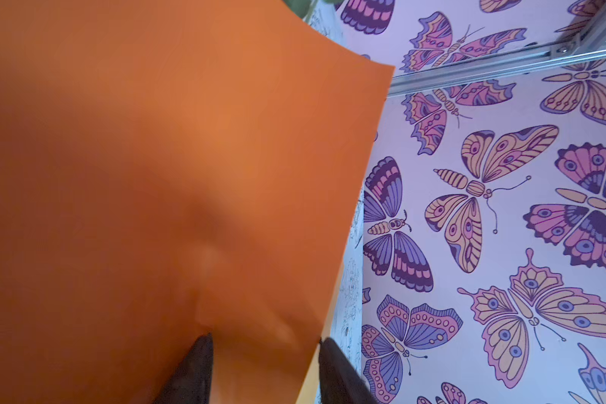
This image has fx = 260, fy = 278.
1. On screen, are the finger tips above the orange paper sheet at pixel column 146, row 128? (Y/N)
N
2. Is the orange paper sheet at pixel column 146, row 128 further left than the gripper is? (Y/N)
Y
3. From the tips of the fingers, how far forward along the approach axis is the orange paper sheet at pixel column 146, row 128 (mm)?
6 millimetres
